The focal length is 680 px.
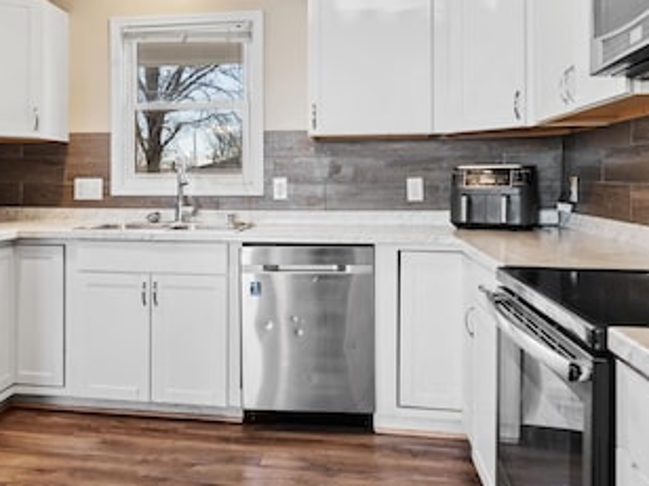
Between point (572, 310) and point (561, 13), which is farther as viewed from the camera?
point (561, 13)

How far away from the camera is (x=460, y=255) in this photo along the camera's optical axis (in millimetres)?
3086

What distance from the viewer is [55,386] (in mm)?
3270

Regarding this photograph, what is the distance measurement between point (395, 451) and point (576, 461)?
5.85 ft

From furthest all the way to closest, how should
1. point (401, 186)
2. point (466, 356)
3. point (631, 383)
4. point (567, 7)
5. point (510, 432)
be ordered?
1. point (401, 186)
2. point (466, 356)
3. point (567, 7)
4. point (510, 432)
5. point (631, 383)

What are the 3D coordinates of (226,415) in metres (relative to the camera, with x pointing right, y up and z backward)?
(-0.48, -0.82, -3.29)

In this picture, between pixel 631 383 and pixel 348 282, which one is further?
pixel 348 282

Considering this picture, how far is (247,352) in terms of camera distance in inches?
127

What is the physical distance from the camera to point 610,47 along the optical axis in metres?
1.73

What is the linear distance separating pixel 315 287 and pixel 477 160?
45.3 inches

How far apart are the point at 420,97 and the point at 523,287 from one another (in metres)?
1.85

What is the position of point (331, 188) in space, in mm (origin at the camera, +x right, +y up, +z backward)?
(27, 304, -3717)

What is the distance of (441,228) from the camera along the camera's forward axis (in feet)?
11.6

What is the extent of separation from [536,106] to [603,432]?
5.99ft

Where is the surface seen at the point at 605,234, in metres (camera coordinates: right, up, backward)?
(1.11, 0.05, -2.93)

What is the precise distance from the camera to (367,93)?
3.39 meters

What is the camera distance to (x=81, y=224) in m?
3.71

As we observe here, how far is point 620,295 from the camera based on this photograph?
154 cm

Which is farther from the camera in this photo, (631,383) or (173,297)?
(173,297)

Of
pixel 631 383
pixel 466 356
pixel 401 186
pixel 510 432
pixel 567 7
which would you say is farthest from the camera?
pixel 401 186

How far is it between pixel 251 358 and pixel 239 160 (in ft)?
3.79

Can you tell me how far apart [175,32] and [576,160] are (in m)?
2.20

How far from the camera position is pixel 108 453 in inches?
112
